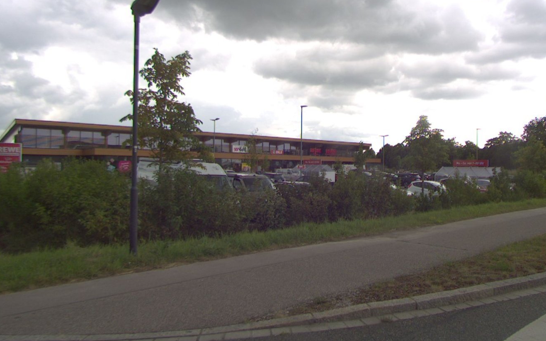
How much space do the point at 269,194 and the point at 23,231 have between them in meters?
6.40

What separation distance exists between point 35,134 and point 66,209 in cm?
6258

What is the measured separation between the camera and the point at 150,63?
1219 cm

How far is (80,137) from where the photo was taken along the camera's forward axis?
6792 centimetres

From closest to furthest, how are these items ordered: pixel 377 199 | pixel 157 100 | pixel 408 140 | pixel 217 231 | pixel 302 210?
pixel 157 100 < pixel 217 231 < pixel 302 210 < pixel 377 199 < pixel 408 140

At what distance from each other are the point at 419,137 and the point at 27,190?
16.1 meters

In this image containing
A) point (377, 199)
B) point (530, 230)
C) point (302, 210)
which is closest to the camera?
point (530, 230)

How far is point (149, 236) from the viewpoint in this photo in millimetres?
10540

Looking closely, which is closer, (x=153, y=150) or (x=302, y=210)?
(x=153, y=150)

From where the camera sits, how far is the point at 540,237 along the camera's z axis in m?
8.17

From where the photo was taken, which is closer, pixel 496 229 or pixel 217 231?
pixel 496 229

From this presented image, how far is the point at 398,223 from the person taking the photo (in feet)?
35.2

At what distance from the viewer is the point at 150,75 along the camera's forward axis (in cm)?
1211

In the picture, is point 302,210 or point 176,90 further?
point 302,210

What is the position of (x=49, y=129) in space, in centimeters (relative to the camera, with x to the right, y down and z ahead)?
(-3349, -598, 6564)

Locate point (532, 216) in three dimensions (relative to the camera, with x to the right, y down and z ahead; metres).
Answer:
(7.95, 1.38, 11.98)

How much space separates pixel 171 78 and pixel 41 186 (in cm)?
448

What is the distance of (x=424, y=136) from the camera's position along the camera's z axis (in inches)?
781

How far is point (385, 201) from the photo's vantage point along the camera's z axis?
594 inches

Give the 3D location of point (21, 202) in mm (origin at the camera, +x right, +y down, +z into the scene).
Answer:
(-6206, 764, 10921)

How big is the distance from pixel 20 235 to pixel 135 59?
6722mm

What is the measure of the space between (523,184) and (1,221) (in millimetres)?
26072

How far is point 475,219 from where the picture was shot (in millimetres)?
11806
